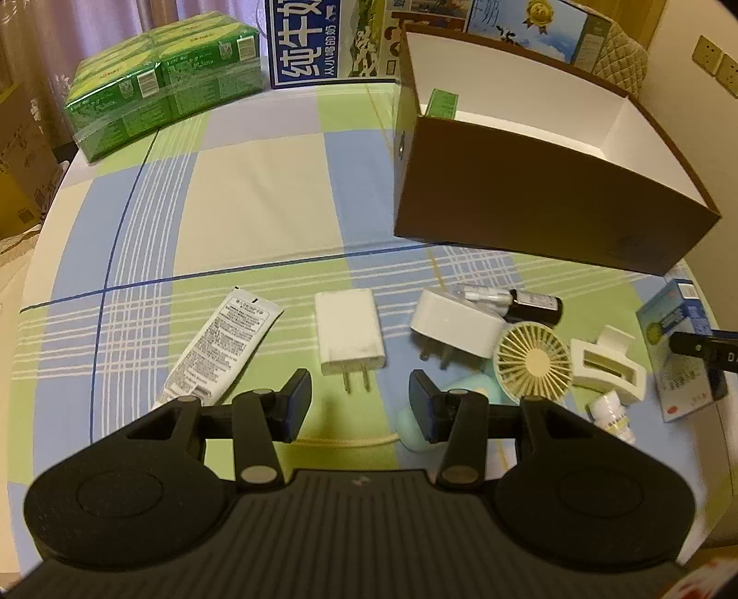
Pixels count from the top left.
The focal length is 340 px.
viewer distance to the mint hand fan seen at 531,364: 20.0 centimetres.
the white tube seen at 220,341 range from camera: 22.5 centimetres.
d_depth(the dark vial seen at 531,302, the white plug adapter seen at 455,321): 3.6 centimetres.
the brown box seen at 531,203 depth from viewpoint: 23.6 centimetres.
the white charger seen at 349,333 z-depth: 21.7 centimetres.
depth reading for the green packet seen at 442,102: 31.3 centimetres.
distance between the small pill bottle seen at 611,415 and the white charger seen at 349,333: 20.4 centimetres.
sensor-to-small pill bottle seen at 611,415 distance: 19.1 centimetres.
